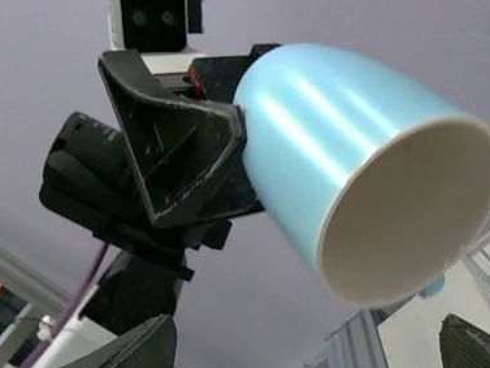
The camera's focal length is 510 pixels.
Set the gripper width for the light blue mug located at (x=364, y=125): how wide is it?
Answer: 6.9 cm wide.
